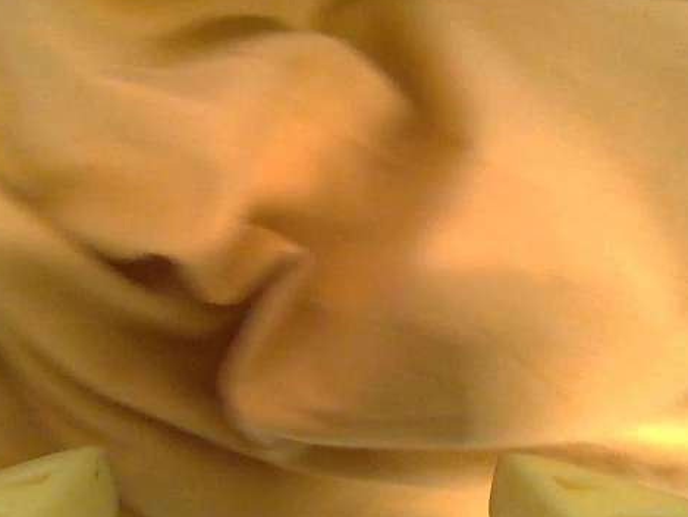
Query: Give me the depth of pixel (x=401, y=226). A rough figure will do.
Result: approx. 0.10 metres
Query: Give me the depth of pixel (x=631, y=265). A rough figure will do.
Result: approx. 0.11 metres
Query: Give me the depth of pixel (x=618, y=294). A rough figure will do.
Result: approx. 0.11 metres
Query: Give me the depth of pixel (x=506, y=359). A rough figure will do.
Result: approx. 0.10 metres
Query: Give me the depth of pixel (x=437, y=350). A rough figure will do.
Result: approx. 0.10 metres
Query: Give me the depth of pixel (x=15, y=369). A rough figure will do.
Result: approx. 0.09 metres
